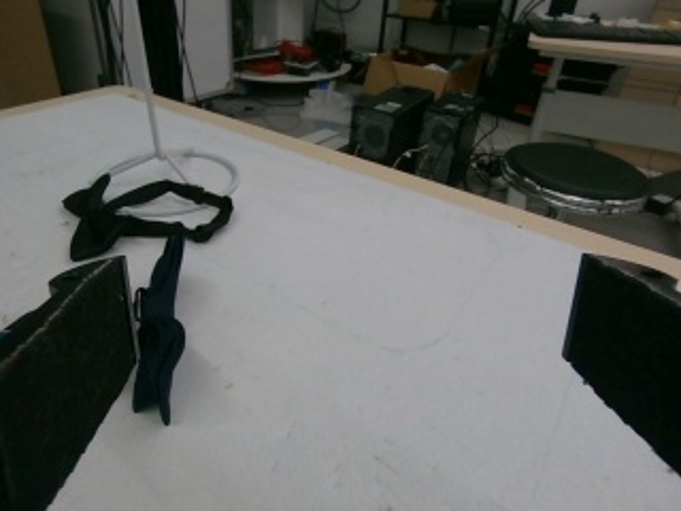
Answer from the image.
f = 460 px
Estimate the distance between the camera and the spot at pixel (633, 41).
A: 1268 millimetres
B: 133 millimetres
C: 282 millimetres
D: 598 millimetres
A
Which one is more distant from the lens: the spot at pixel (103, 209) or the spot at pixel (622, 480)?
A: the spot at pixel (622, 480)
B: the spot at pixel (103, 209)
B
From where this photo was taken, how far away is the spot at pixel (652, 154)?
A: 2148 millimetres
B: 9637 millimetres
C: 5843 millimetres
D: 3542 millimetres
A
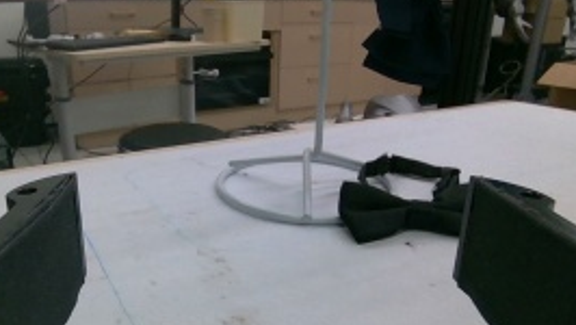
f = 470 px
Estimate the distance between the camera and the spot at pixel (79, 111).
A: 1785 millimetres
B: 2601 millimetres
A
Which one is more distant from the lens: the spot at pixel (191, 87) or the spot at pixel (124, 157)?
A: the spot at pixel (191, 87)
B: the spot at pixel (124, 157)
A
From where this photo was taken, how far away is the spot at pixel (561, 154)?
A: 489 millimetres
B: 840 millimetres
A
